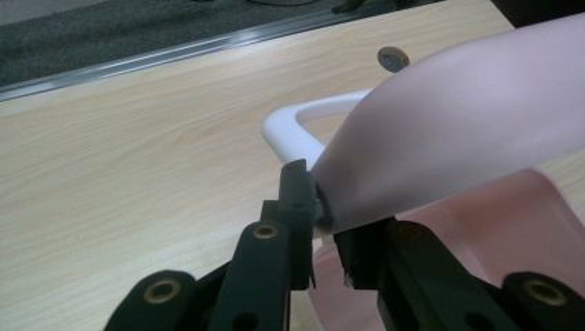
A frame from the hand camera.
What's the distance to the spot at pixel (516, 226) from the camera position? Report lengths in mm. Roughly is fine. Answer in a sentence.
The spot at pixel (516, 226) lies at roughly 296 mm from the camera.
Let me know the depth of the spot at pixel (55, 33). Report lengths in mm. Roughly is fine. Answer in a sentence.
Along the camera's viewing axis, the spot at pixel (55, 33) is 1115 mm out.
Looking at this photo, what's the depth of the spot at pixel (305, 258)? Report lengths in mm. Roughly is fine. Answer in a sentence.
Seen from the camera, the spot at pixel (305, 258) lies at a depth of 81 mm.
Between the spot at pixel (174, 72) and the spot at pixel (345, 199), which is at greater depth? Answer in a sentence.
From the camera's viewpoint, the farther of the spot at pixel (174, 72) and the spot at pixel (345, 199) is the spot at pixel (174, 72).
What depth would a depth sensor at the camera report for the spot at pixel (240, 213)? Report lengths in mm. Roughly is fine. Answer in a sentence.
The range from the camera to the spot at pixel (240, 213) is 320 mm.
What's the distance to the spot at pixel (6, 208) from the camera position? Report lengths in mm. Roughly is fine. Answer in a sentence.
The camera is separated from the spot at pixel (6, 208) by 290 mm.
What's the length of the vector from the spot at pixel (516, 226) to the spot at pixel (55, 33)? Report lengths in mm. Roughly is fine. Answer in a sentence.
The spot at pixel (516, 226) and the spot at pixel (55, 33) sit about 1489 mm from each other.
